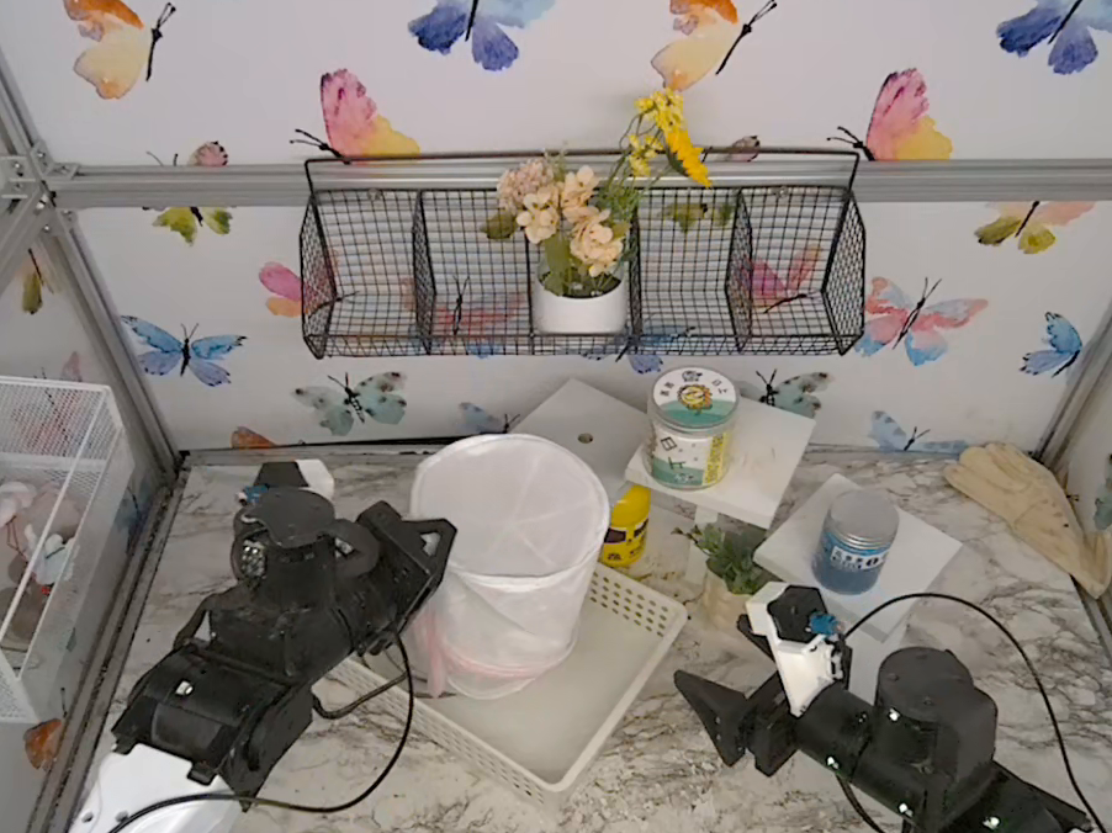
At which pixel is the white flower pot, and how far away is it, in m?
(605, 312), 0.929 m
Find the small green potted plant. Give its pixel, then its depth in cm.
(730, 551), 100.7 cm
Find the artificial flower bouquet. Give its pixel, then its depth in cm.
(578, 223), 82.4 cm
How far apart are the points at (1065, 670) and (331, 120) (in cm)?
98.1
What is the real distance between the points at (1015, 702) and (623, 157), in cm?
69.9
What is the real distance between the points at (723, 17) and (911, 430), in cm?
60.6
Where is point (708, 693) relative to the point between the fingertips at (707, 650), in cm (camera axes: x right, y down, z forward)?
-0.9, 2.5, -6.6
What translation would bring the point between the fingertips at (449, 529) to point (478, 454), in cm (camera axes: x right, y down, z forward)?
1.8, -6.4, 5.4
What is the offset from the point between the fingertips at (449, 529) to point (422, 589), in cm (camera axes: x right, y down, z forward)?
-0.7, 4.3, -9.4
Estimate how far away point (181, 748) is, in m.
0.489
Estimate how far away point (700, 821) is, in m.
0.921
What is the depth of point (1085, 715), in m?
0.997
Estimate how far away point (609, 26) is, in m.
0.877
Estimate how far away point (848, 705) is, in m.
0.665
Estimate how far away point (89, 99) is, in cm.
90.4
